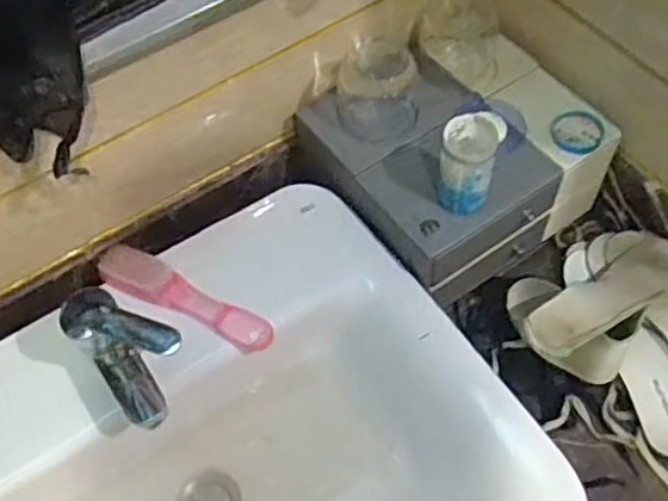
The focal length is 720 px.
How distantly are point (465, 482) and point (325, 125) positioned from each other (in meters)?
0.38

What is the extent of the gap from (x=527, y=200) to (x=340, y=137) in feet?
0.65

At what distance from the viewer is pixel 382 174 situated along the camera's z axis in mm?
720

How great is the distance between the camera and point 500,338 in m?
0.76

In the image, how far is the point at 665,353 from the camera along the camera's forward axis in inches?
28.72

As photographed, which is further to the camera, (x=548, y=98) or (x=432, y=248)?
(x=548, y=98)

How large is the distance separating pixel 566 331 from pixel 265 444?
31.6 centimetres

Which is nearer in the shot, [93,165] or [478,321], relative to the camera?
[93,165]

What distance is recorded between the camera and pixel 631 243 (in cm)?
76.9

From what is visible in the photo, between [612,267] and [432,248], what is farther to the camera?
[612,267]

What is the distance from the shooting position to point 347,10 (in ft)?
2.41

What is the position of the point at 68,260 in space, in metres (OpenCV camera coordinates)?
(-0.276, 0.011, 0.746)

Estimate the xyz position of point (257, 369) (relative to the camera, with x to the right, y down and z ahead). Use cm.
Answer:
(-7.9, 12.2, 73.7)

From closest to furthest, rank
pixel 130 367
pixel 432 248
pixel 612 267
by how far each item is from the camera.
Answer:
pixel 130 367, pixel 432 248, pixel 612 267

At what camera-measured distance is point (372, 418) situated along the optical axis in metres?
0.70

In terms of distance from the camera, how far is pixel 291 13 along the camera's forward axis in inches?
27.38

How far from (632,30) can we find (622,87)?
0.207ft

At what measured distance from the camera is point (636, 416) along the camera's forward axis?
722 mm

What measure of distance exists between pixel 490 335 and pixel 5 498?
0.50 meters

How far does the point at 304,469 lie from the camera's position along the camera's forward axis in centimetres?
70.9

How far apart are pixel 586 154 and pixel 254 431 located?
434 mm

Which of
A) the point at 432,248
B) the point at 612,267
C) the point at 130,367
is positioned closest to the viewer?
the point at 130,367

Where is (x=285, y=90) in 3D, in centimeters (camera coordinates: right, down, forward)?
(-5.2, -17.3, 77.4)
